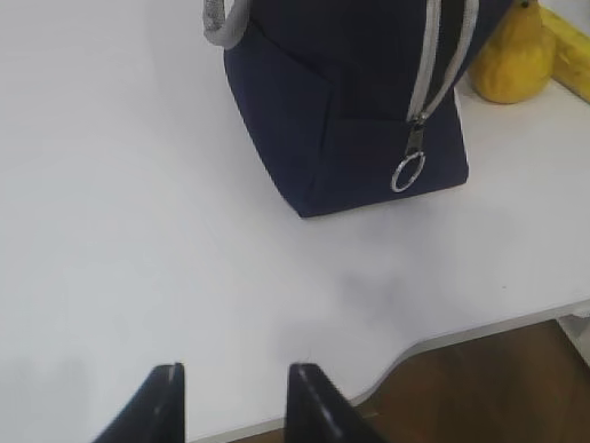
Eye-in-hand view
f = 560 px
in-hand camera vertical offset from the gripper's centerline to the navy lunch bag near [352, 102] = Up by 37 millimetres.
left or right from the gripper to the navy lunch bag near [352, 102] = Right.
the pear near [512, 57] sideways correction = Right by 221 millimetres.
